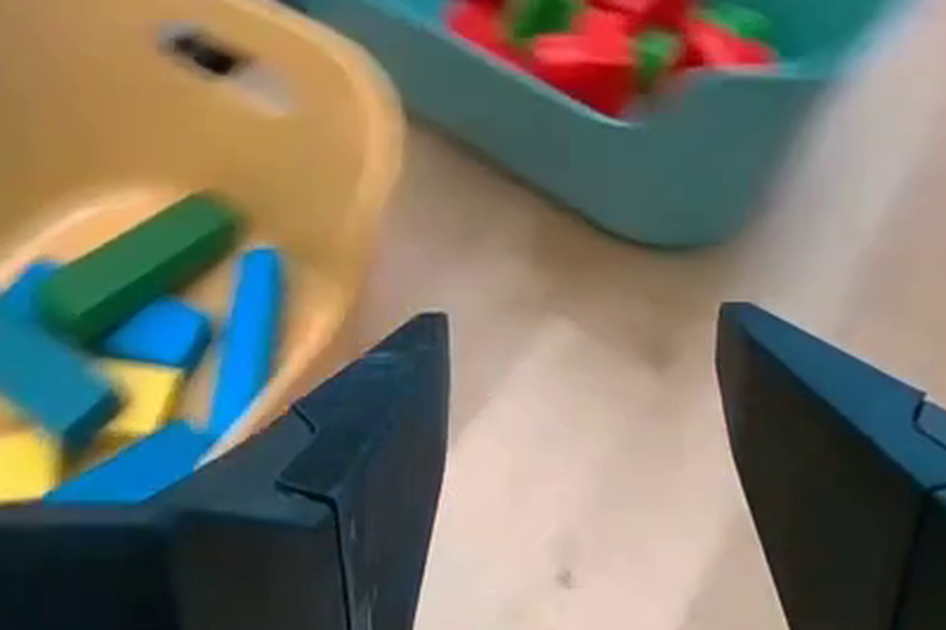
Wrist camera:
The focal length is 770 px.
**Question:** To slide the small blue block at column 156, row 461 until it touches the long blue block at column 10, row 355, which way, left or right, must the small blue block at column 156, row 461 be pushed as seen in the image?
[A] right [B] left
**Answer:** B

**Question:** The small blue block at column 156, row 461 should sit in the middle of the final image. Trimming is not allowed, only adding canvas: which side, right or left?
[A] left [B] right
**Answer:** A

**Question:** Taking the top-left corner as the origin, which would have the minimum y pixel coordinate, the green block at column 142, row 265 or the small blue block at column 156, row 461?
[A] the green block [B] the small blue block
**Answer:** A

**Question:** After the wrist spins the camera 360 degrees about its viewing axis, where does the green block at column 142, row 265 appear, right or left?
[A] left [B] right
**Answer:** A

